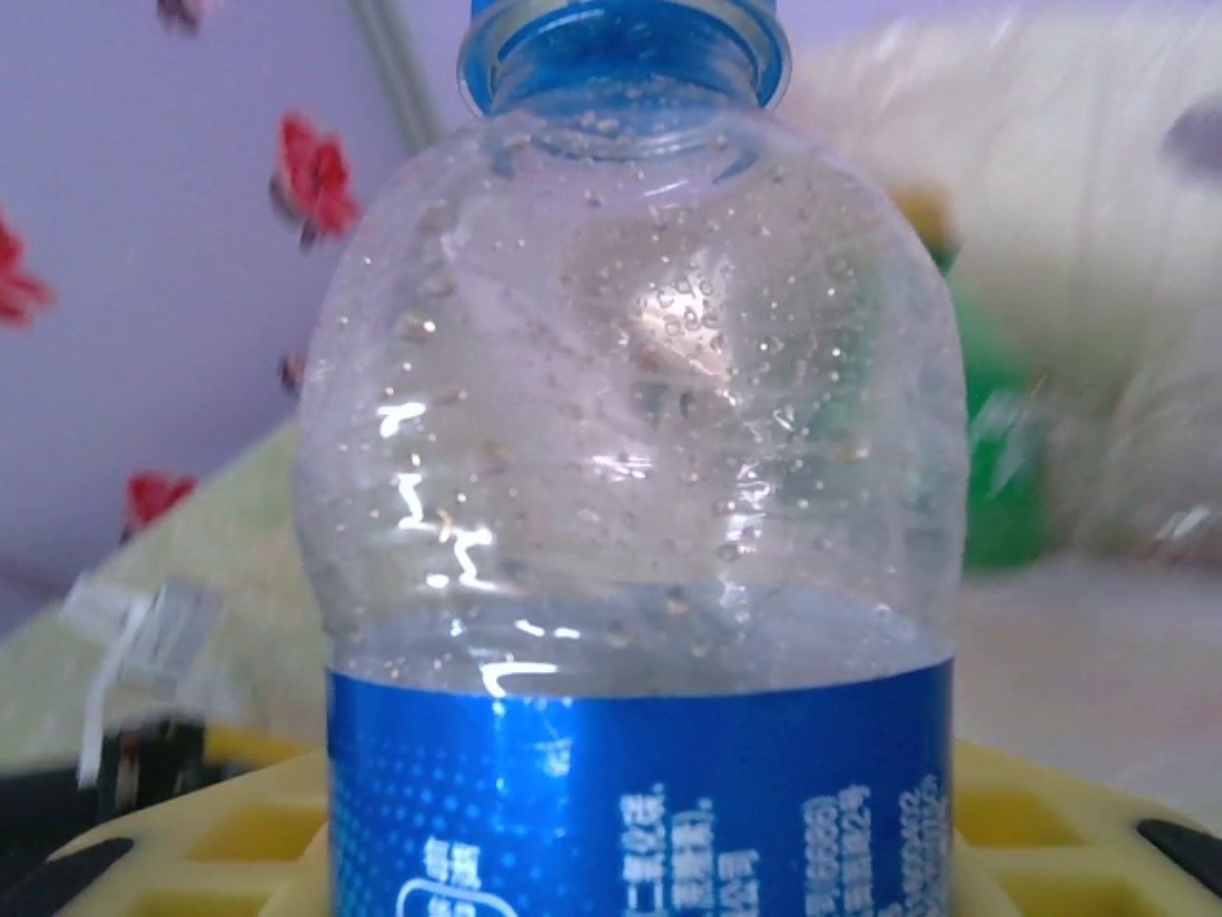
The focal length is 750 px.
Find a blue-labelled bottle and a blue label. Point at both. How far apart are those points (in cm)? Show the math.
Blue-labelled bottle: at (631, 478), depth ≈ 6.5 cm
Blue label: at (787, 803), depth ≈ 5.1 cm
Difference in the image plane ≈ 2.4 cm
Depth difference = 6.5 - 5.1 = 1.4 cm
Distance = sqrt(difference in the image plane^2 + depth difference^2) = sqrt(2.4^2 + 1.4^2) = 2.8 cm
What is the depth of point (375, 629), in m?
0.064
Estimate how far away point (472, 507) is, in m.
0.065
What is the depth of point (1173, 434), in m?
0.319
